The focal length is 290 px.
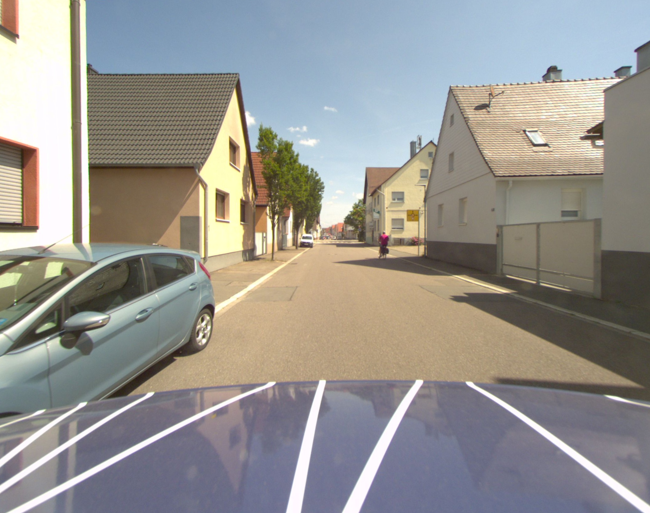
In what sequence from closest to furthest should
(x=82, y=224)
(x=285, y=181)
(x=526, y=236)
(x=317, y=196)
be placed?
(x=82, y=224) → (x=526, y=236) → (x=285, y=181) → (x=317, y=196)

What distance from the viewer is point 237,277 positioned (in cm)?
1141

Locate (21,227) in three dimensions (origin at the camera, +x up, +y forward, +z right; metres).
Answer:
(0.45, 4.29, -4.61)

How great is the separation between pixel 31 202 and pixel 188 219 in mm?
5960

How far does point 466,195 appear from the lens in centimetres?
1331

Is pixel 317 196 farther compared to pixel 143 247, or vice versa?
pixel 317 196

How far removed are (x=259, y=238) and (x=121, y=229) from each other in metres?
10.7

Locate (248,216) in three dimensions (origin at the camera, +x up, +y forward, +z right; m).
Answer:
(2.40, 16.96, -4.59)

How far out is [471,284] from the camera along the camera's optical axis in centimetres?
1011

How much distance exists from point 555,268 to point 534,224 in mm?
3331

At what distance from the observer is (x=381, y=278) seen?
11.3 metres

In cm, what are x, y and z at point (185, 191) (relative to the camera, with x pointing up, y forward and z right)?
(234, 1015, -503)

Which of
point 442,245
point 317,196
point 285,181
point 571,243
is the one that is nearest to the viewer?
point 571,243

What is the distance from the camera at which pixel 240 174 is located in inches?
595

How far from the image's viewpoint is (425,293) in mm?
8619

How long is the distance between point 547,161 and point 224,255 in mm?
13924

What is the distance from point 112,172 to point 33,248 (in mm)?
7079

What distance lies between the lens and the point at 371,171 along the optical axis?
50215 mm

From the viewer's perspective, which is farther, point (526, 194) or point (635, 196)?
point (526, 194)

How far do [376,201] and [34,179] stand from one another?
1664 inches

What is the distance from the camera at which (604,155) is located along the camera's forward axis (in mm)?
6668

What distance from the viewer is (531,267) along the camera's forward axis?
916 centimetres
